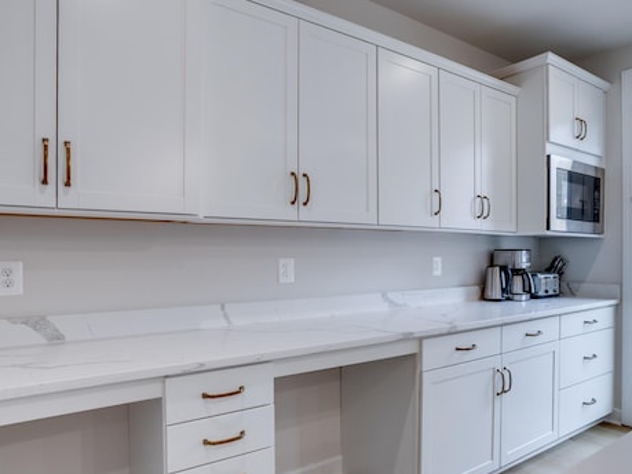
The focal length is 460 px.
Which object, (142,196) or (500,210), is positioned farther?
(500,210)

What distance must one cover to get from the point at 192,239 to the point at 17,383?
92 centimetres

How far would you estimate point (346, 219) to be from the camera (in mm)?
2088

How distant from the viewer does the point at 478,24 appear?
9.36ft

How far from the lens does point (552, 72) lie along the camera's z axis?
2.80 meters

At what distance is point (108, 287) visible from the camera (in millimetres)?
1801

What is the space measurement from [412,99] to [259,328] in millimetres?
1361

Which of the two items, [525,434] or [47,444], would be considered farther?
[525,434]

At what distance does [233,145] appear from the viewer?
70.8 inches

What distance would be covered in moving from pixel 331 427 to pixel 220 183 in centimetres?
143

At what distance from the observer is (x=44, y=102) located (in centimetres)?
141

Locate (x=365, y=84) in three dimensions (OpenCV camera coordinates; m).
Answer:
(0.23, -0.71, 2.17)

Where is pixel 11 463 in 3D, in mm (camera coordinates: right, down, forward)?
(-1067, 796, 1627)

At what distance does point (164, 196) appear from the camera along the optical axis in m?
1.60

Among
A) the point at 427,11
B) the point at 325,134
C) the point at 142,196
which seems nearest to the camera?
the point at 142,196

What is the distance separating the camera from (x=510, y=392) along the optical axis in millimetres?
2271

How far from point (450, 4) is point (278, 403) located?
2.36 meters

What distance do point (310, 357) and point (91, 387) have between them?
0.71 metres

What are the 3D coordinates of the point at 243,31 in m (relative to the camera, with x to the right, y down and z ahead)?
(-0.28, -0.80, 1.83)

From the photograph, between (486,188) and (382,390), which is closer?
(382,390)

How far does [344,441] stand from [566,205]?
1.99 meters

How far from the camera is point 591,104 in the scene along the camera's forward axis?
309cm

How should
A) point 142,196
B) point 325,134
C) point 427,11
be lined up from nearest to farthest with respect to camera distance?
point 142,196
point 325,134
point 427,11
